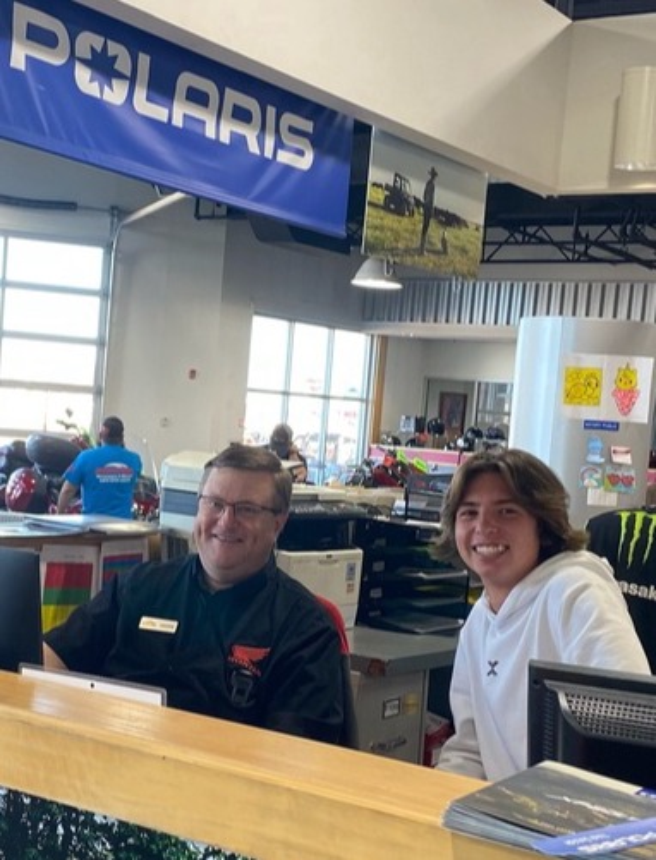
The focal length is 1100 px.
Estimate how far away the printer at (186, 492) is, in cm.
450.8
